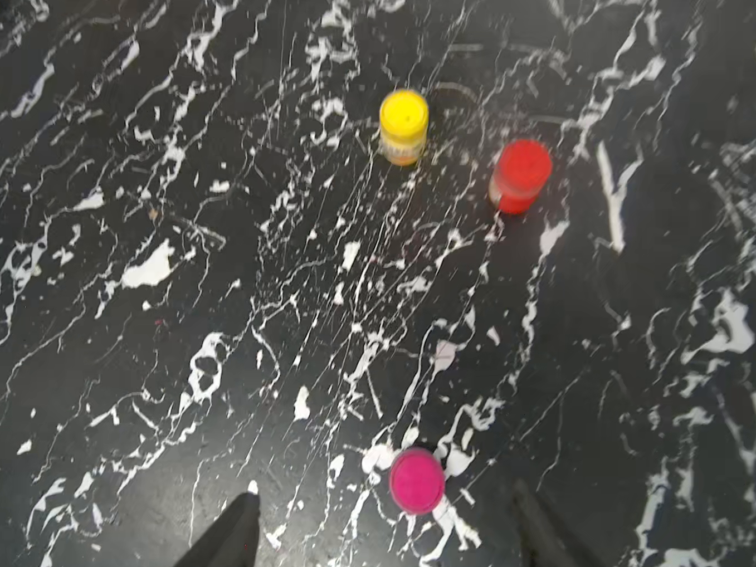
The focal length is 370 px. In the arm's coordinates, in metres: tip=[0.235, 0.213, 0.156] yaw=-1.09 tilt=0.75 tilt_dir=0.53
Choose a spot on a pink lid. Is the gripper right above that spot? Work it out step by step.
Pink lid: at (417, 478)
Going straight down, the gripper lands at: (401, 458)
Offset right in the picture ≈ 0.009 m
Offset up in the picture ≈ -0.010 m
Picture right, in the arm's axes = (cos(yaw), sin(yaw)) = (cos(-1.09), sin(-1.09)) = (0.462, -0.887)
Picture up, in the arm's axes = (-sin(yaw), cos(yaw)) = (0.887, 0.462)
Move = offset right * picture right + offset up * picture up = 0.009 * (0.462, -0.887) + (-0.010) * (0.887, 0.462) = (-0.005, -0.013) m
New position = tip + move = (0.235, 0.213) + (-0.005, -0.013) = (0.230, 0.200) m
Distance to move = sqrt((-0.005)^2 + (-0.013)^2) = 0.014 m
Lined up (within 0.02 m)? 0.014 < 0.02, so yes
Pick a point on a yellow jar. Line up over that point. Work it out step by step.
Yellow jar: at (402, 114)
Going straight down, the gripper lands at: (401, 458)
Offset right in the picture ≈ 0.002 m
Offset up in the picture ≈ 0.203 m
Picture right, in the arm's axes = (cos(yaw), sin(yaw)) = (cos(-1.09), sin(-1.09)) = (0.462, -0.887)
Picture up, in the arm's axes = (-sin(yaw), cos(yaw)) = (0.887, 0.462)
Move = offset right * picture right + offset up * picture up = 0.002 * (0.462, -0.887) + 0.203 * (0.887, 0.462) = (0.181, 0.092) m
New position = tip + move = (0.235, 0.213) + (0.181, 0.092) = (0.416, 0.305) m
Distance to move = sqrt(0.181^2 + 0.092^2) = 0.203 m
Already lined up (within 0.02 m)? 0.203 >= 0.02, so no
